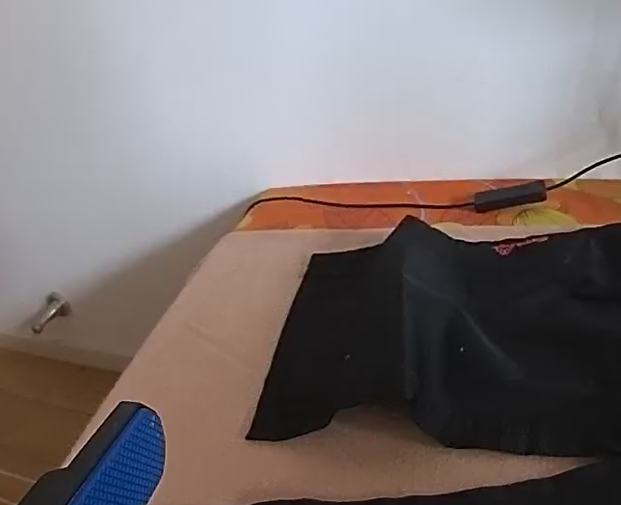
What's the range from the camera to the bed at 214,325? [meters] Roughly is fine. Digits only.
0.47
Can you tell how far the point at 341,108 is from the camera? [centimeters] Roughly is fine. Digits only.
60
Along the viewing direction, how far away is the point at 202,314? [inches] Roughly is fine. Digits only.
19
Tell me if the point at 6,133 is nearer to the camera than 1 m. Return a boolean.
True
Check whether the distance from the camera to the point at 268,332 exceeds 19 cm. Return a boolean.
True
